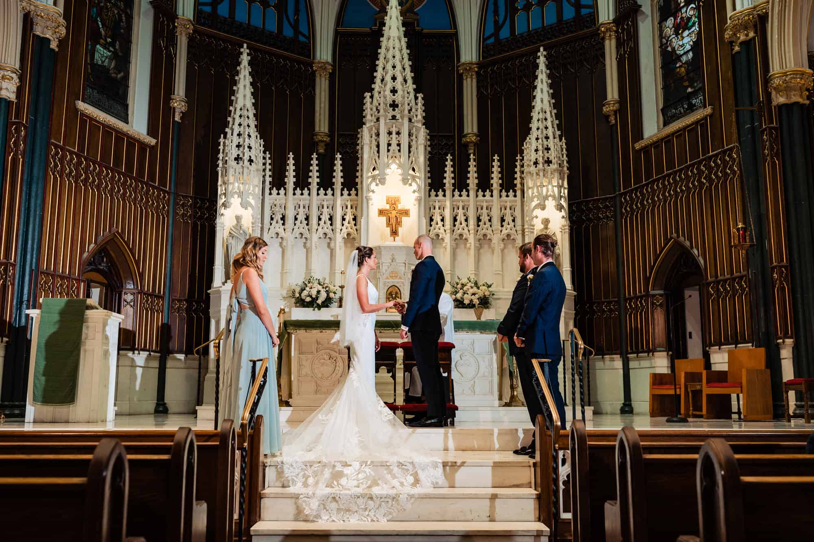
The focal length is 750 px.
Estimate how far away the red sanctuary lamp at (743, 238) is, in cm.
907.0
